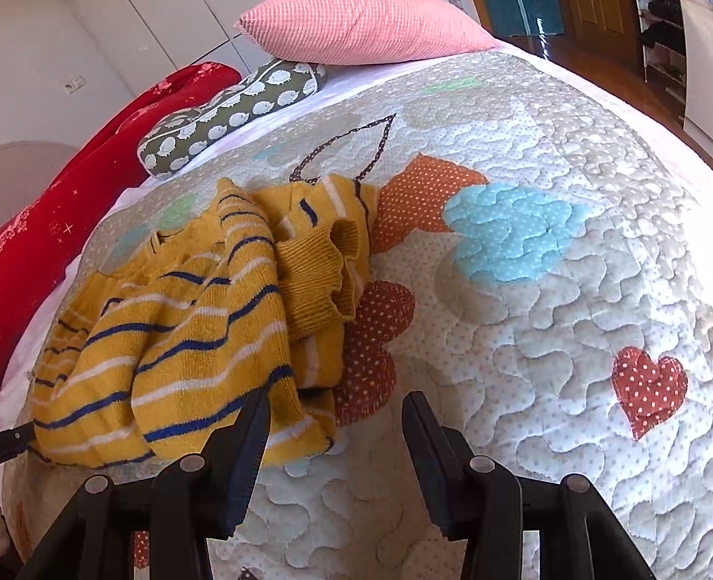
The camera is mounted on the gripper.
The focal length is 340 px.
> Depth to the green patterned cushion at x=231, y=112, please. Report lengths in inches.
The camera is 21.8 inches from the green patterned cushion at x=231, y=112.
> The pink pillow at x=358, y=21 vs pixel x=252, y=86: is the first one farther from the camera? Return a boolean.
False
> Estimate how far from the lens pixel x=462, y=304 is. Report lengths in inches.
6.8 inches or so.
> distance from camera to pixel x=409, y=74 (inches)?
Maybe 17.2 inches.
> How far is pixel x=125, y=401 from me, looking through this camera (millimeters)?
About 146 millimeters from the camera.
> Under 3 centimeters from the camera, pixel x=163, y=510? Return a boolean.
False
